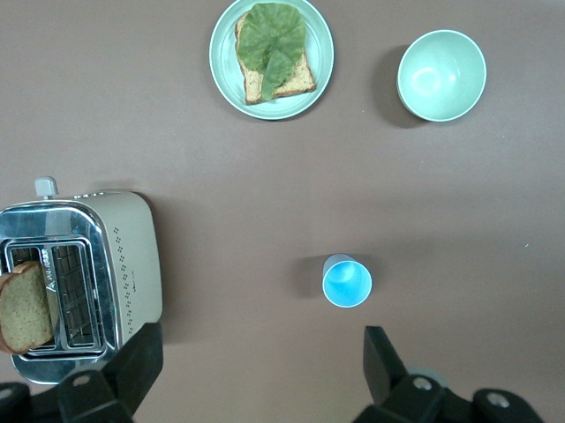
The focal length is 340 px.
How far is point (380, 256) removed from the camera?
0.62m

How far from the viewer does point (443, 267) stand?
2.032 feet

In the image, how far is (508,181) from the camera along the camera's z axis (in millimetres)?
596

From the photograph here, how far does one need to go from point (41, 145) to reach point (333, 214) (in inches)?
20.51

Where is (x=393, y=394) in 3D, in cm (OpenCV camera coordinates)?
(3.3, 5.4, 10.2)

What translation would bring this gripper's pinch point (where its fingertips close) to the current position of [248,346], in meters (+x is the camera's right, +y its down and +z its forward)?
(-0.059, 0.186, 0.478)

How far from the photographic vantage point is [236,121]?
0.58 meters

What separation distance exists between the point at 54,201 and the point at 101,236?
0.07 m

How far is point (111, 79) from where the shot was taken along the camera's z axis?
572mm

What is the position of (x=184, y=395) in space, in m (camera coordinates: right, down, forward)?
(-0.196, 0.350, 0.658)

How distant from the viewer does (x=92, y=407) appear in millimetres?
93

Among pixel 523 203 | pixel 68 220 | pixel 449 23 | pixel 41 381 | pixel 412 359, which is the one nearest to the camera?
pixel 68 220

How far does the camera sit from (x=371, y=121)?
0.58 meters

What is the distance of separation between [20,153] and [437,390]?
721 mm

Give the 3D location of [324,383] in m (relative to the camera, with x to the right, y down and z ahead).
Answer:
(0.075, 0.324, 0.653)

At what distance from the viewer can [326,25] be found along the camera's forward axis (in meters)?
0.54

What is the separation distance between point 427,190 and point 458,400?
0.54 metres

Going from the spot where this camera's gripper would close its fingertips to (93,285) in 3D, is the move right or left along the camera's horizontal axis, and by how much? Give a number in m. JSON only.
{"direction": "left", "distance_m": 0.240}

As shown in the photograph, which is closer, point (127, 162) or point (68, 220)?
point (68, 220)

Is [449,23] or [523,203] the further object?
[523,203]

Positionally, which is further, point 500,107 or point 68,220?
point 500,107

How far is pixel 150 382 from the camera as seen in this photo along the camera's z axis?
0.14 meters

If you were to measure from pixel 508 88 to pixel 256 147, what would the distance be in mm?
438

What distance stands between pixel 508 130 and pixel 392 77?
0.22m

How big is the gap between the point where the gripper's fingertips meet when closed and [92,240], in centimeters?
35.6

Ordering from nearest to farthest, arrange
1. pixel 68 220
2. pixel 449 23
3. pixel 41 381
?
pixel 68 220 < pixel 41 381 < pixel 449 23

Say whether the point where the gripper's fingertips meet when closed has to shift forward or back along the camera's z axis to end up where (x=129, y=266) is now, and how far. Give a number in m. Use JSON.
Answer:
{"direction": "forward", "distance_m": 0.321}
